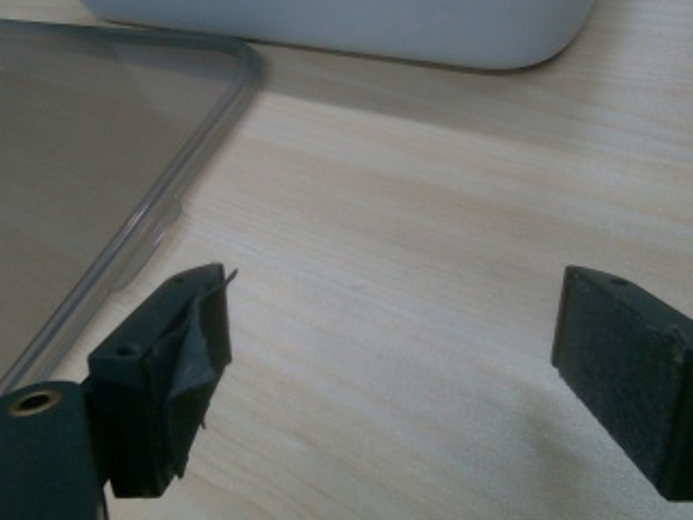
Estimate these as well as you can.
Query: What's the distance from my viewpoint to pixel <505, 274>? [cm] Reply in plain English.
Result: Pixel <505, 274> is at a depth of 14.8 cm.
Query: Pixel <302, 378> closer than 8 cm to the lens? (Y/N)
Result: N
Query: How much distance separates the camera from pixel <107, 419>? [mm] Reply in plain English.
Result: From where the picture was taken, pixel <107, 419> is about 66 mm away.
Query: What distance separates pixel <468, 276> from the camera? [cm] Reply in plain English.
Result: From the lens, pixel <468, 276> is about 15.0 cm away.
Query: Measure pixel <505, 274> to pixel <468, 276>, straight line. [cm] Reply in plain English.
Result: Straight-line distance, pixel <505, 274> to pixel <468, 276>: 1.1 cm.
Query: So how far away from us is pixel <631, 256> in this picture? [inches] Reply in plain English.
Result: Pixel <631, 256> lies at roughly 5.6 in from the camera.
